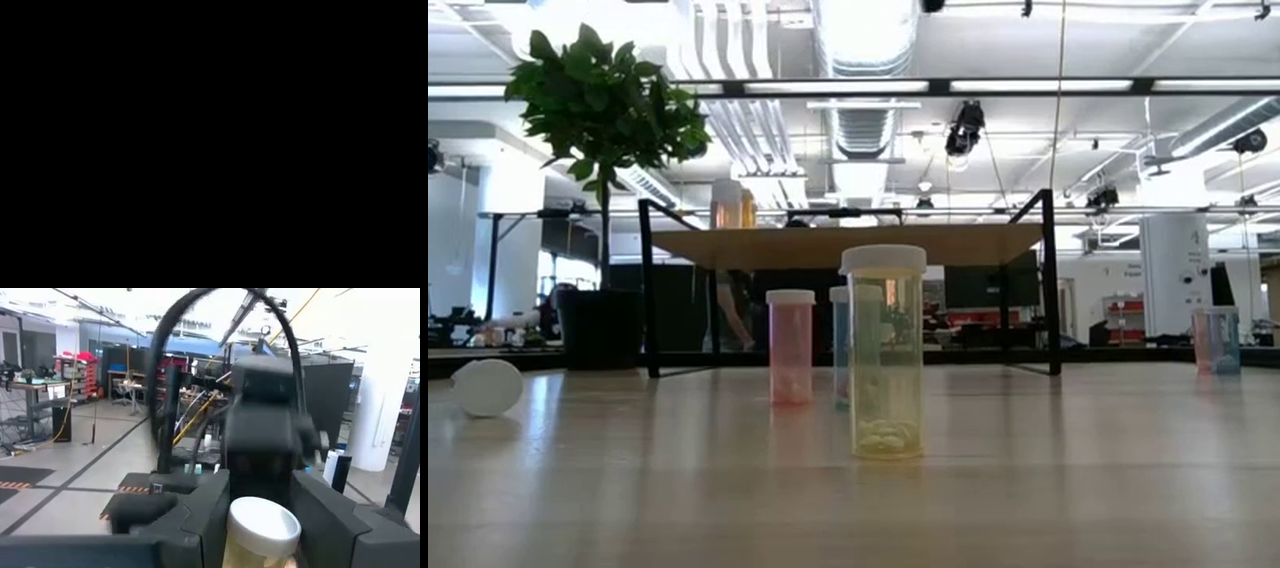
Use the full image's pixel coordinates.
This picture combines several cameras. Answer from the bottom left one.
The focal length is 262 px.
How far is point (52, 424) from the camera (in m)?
3.854
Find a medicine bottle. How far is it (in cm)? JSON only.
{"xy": [259, 533], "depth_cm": 8.4}
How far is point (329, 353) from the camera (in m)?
4.540
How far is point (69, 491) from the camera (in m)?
2.594
